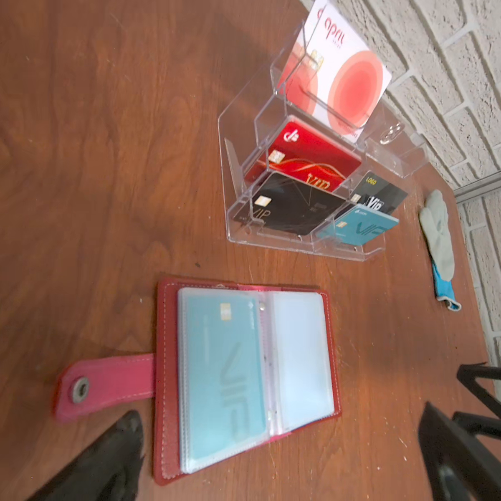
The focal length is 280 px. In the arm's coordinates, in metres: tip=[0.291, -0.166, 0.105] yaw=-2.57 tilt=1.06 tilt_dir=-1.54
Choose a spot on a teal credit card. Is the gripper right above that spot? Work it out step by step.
Teal credit card: pixel (223, 381)
Going straight down, the gripper lands at: (171, 408)
Offset right in the picture ≈ 0.031 m
Offset up in the picture ≈ 0.012 m
Picture right, in the arm's axes = (cos(yaw), sin(yaw)) = (cos(-2.57), sin(-2.57)) = (-0.841, -0.541)
Picture up, in the arm's axes = (-sin(yaw), cos(yaw)) = (0.541, -0.841)
Move = offset right × picture right + offset up × picture up = 0.031 × (-0.841, -0.541) + 0.012 × (0.541, -0.841) = (-0.020, -0.027) m
Goal = tip + move = (0.291, -0.166) + (-0.020, -0.027) = (0.271, -0.193) m
Distance to move = √((-0.020)² + (-0.027)²) = 0.034 m
Lined up (within 0.02 m)? 0.034 ≥ 0.02, so no
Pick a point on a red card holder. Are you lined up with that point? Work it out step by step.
Red card holder: pixel (167, 390)
Going straight down, the gripper lands at: (171, 408)
Offset right in the picture ≈ -0.003 m
Offset up in the picture ≈ 0.008 m
Picture right, in the arm's axes = (cos(yaw), sin(yaw)) = (cos(-2.57), sin(-2.57)) = (-0.841, -0.541)
Picture up, in the arm's axes = (-sin(yaw), cos(yaw)) = (0.541, -0.841)
Move = offset right × picture right + offset up × picture up = -0.003 × (-0.841, -0.541) + 0.008 × (0.541, -0.841) = (0.007, -0.005) m
Goal = tip + move = (0.291, -0.166) + (0.007, -0.005) = (0.298, -0.171) m
Distance to move = √(0.007² + (-0.005)²) = 0.009 m
Lined up (within 0.02 m)? 0.009 < 0.02, so yes
